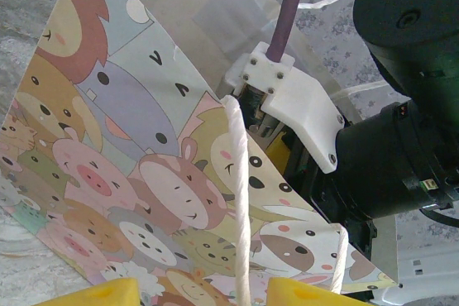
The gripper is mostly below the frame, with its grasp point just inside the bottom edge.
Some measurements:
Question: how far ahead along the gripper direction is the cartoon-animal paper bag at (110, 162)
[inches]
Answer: Roughly 3.9 inches.

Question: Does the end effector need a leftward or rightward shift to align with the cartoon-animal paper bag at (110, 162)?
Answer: Left.

